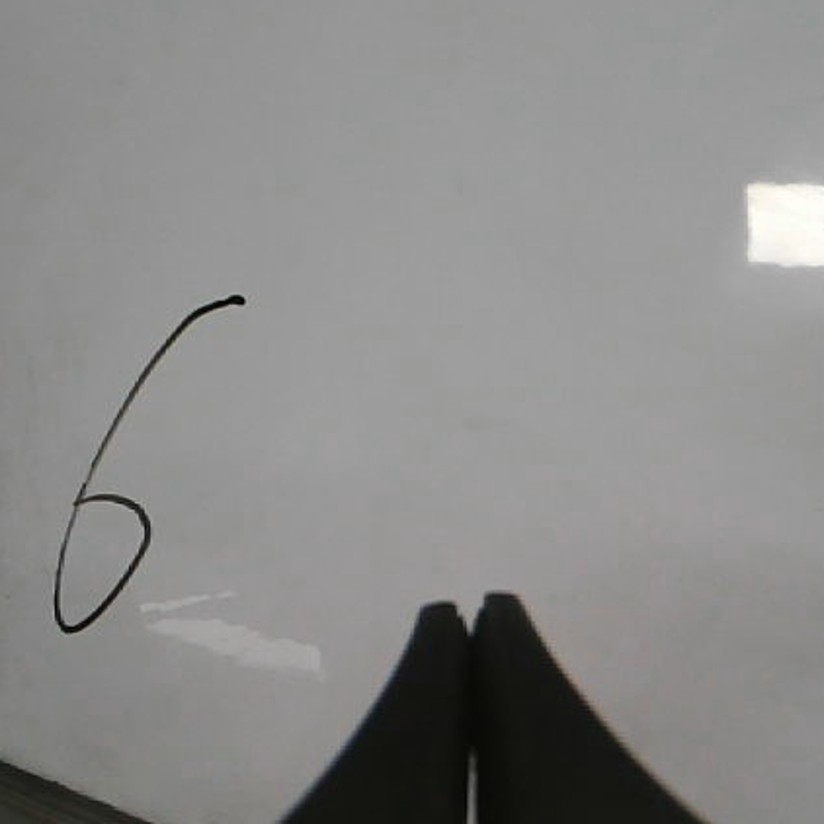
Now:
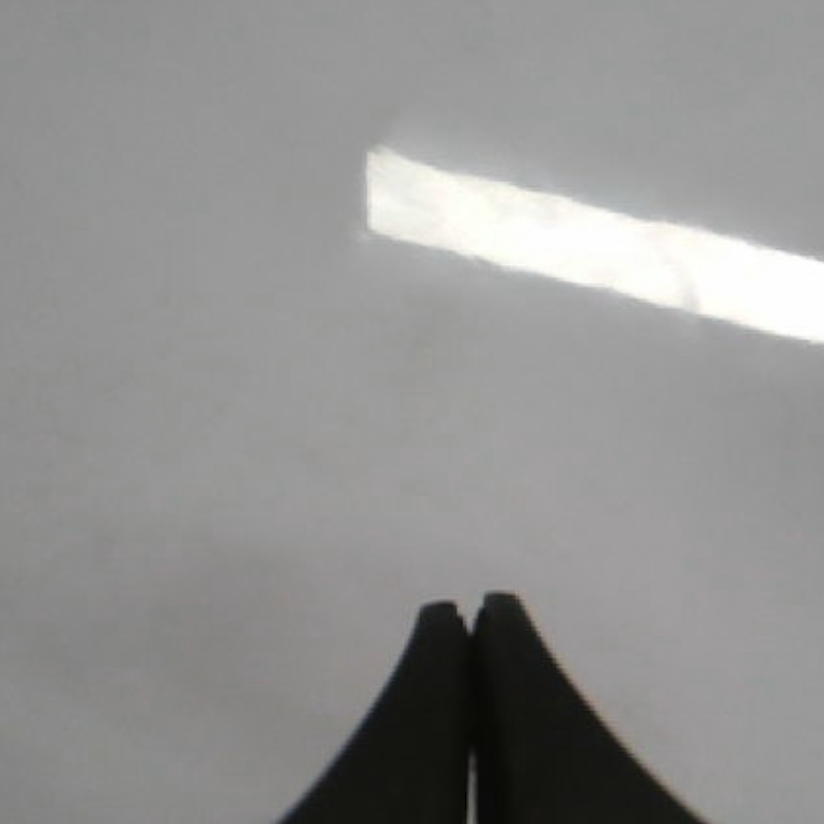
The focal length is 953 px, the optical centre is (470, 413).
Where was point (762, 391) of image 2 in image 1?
out of view
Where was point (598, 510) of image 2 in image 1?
out of view
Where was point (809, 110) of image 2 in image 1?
out of view
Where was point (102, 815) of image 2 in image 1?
out of view
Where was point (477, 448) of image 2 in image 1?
out of view
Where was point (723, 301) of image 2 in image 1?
out of view
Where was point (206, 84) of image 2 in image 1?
[651, 328]
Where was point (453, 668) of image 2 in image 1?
on the gripper
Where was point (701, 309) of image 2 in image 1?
out of view
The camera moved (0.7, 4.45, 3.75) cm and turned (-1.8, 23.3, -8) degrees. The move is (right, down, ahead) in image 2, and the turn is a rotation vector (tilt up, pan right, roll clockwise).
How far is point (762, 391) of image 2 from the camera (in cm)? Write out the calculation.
Same point in image 1: out of view, so can't triangulate
Estimated depth ≈ 20.6 cm
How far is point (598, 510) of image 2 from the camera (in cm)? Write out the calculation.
Same point in image 1: out of view, so can't triangulate
Estimated depth ≈ 19.7 cm
